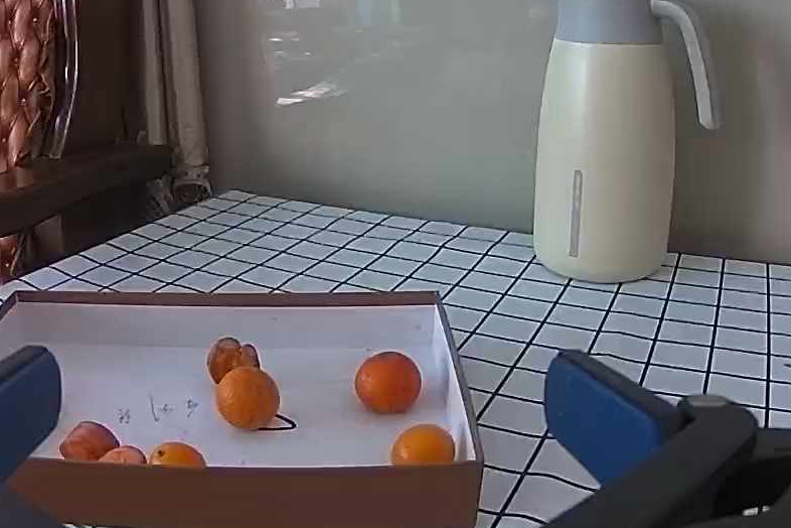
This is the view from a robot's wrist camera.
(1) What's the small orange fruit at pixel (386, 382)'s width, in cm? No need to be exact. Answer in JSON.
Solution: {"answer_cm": 4}
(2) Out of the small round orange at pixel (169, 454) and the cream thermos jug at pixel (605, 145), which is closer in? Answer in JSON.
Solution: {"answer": "small round orange"}
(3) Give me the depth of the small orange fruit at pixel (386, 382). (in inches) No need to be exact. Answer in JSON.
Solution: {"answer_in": 18}
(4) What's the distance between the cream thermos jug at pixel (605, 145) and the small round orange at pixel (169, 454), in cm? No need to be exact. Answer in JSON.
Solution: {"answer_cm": 45}
